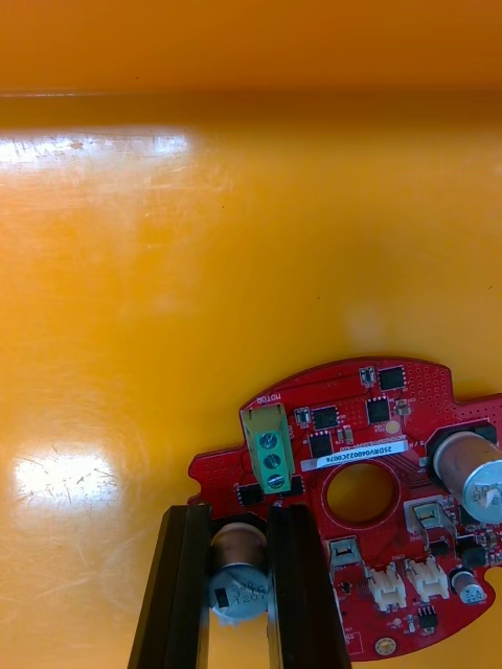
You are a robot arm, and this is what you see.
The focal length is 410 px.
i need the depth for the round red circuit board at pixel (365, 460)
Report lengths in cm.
11.1
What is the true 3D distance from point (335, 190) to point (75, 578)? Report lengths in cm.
13.4
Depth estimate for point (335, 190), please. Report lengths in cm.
9.1
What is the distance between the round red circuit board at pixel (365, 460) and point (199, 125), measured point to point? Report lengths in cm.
9.2
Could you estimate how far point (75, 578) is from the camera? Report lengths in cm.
12.5
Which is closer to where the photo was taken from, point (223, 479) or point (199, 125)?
point (199, 125)
